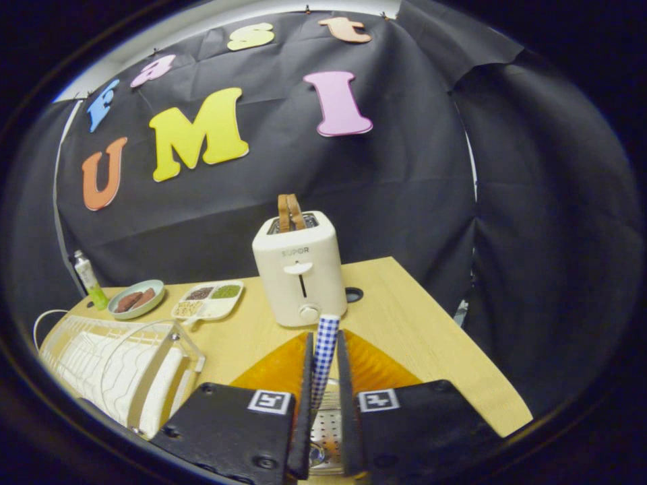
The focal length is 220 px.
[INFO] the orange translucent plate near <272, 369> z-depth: 8.7 centimeters.
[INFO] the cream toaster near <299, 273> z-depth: 28.4 centimeters.
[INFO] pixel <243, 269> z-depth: 62.3 centimeters.
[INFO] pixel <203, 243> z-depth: 59.2 centimeters.
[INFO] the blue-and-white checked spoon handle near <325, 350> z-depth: 11.2 centimeters.
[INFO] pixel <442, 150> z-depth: 56.6 centimeters.
